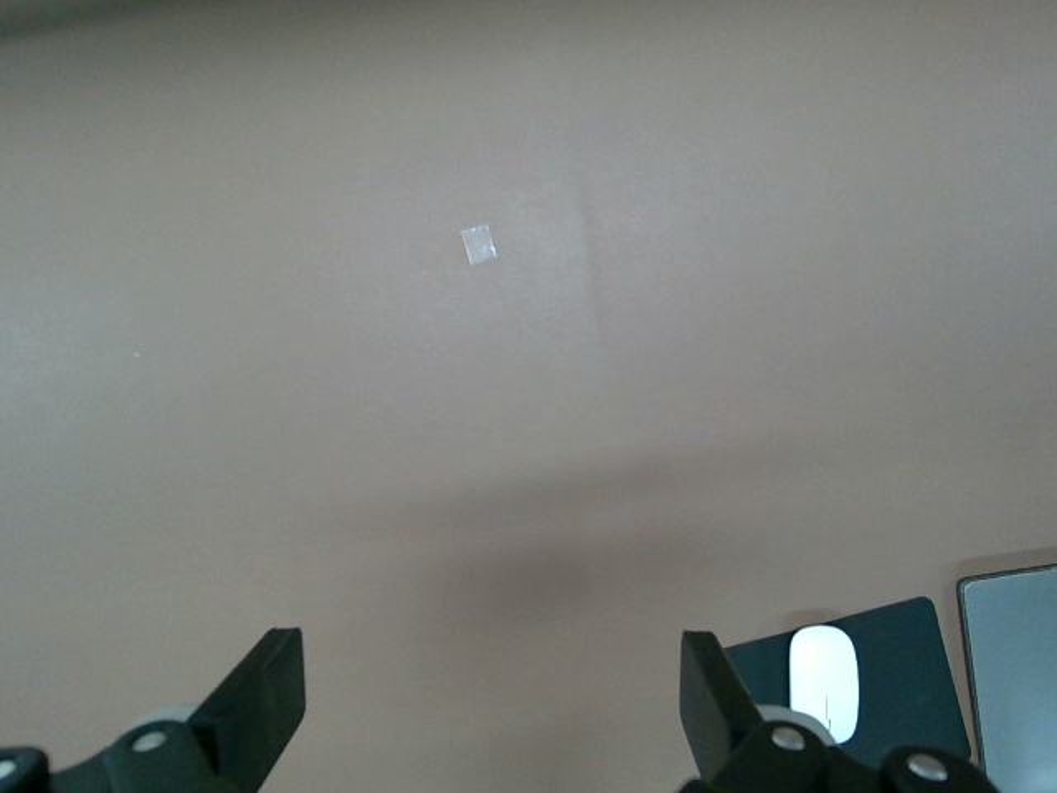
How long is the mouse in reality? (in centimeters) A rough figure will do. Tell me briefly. Roughly 9 cm at its longest.
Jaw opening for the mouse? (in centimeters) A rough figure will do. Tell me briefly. About 6 cm, judging by the image.
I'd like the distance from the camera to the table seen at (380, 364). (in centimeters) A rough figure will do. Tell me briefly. Depth: 57 cm.
